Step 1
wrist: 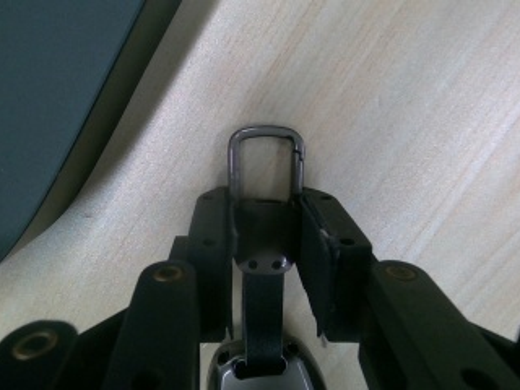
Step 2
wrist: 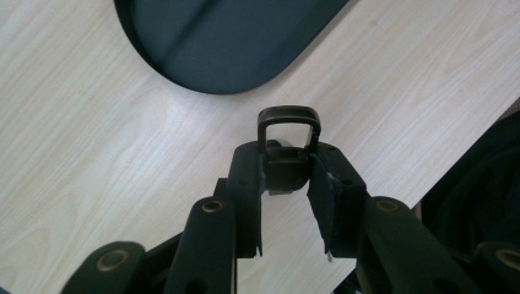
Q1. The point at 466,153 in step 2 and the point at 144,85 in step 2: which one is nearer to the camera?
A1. point at 144,85 in step 2

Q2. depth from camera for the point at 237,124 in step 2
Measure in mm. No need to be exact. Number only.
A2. 237

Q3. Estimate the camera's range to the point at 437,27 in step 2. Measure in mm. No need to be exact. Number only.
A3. 235

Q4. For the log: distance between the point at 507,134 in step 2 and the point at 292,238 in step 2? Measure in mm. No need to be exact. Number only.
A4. 274

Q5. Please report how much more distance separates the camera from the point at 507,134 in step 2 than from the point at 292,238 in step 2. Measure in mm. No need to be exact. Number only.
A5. 44

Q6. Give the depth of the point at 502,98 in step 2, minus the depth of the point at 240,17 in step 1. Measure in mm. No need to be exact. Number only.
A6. 156

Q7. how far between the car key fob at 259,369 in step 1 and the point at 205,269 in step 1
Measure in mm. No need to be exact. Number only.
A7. 42

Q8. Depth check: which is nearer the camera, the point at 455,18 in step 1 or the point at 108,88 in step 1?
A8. point at 108,88 in step 1

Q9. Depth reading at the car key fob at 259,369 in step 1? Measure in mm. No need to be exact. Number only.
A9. 94

